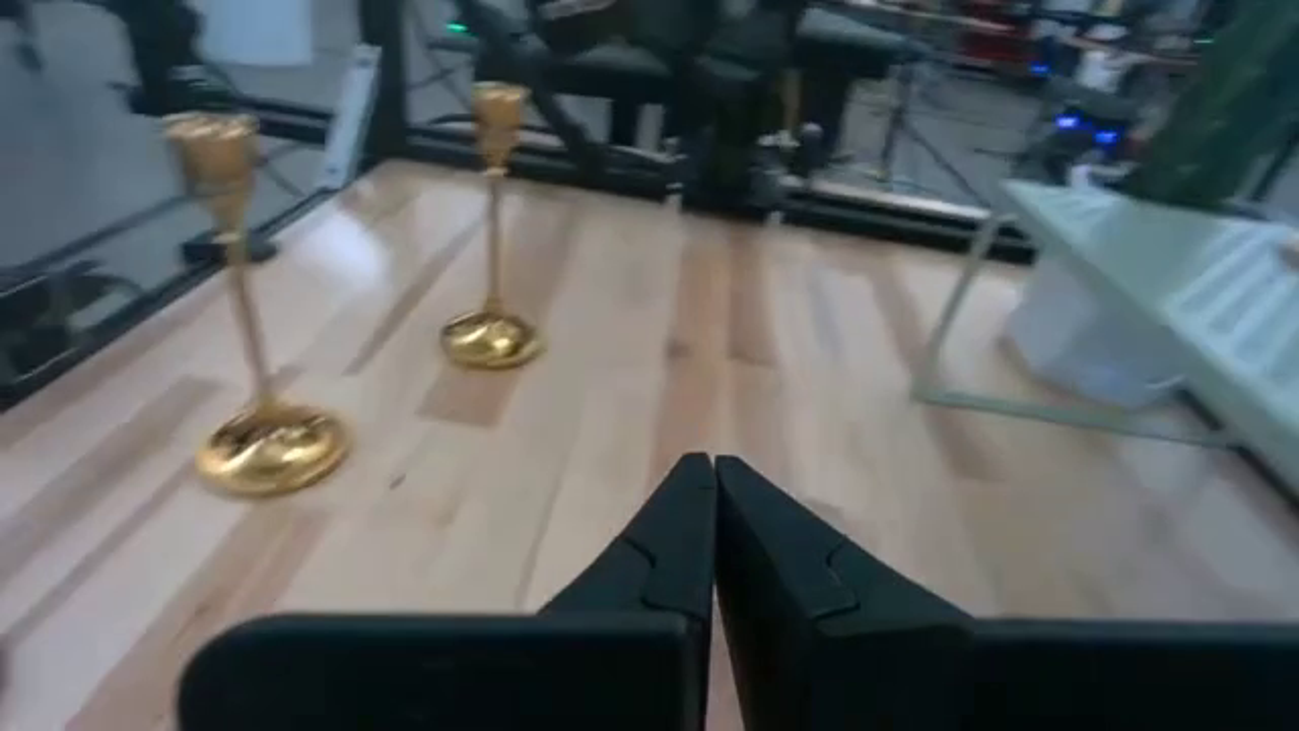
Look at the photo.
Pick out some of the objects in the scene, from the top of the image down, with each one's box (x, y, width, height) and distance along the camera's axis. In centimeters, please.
- gold candlestick holder: [440, 81, 104, 289]; 42.3 cm
- gold candlestick holder: [164, 112, 185, 385]; 31.9 cm
- white plastic container: [1007, 256, 174, 154]; 48.1 cm

